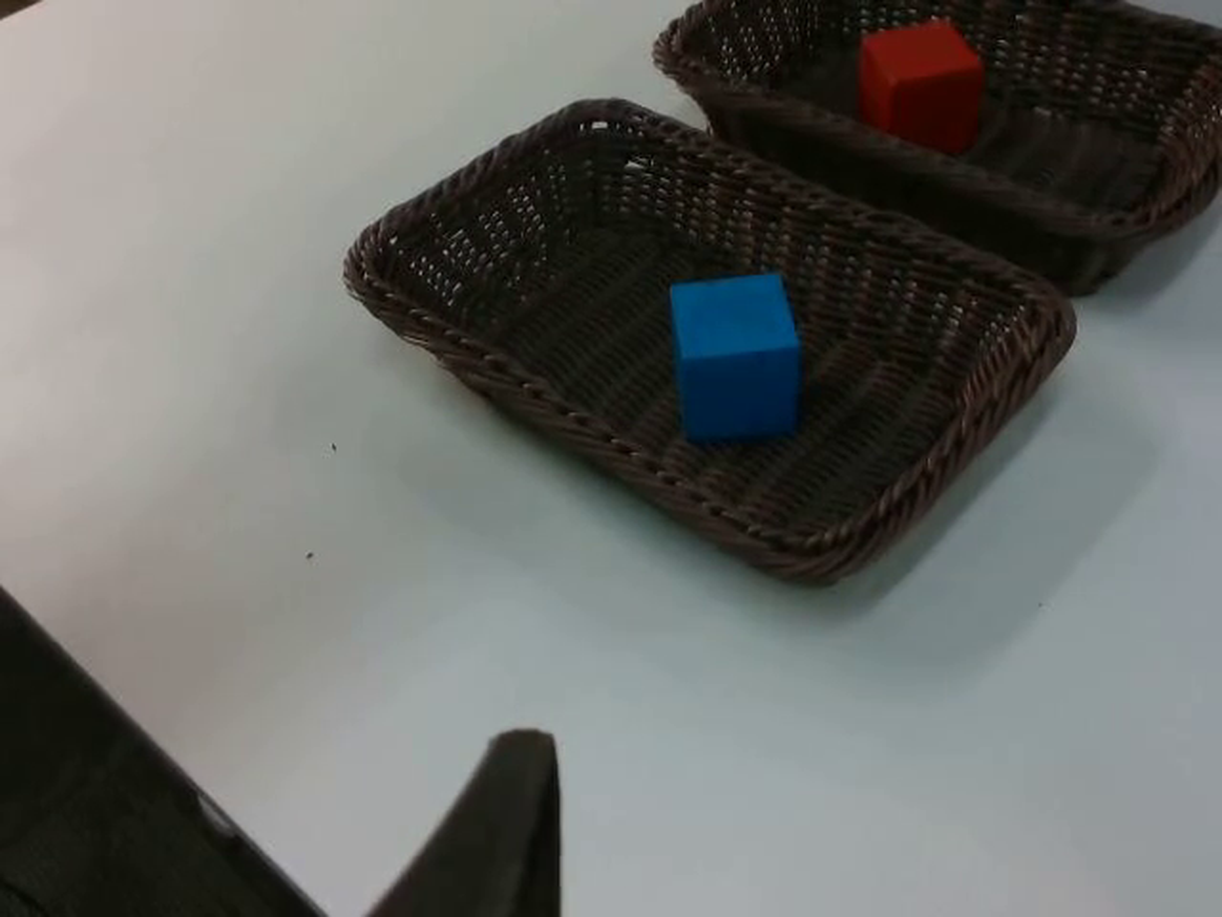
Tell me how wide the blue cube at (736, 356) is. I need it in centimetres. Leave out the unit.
5.2
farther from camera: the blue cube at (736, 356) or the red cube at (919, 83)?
red cube
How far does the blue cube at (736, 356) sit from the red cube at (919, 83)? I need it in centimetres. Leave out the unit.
22.1
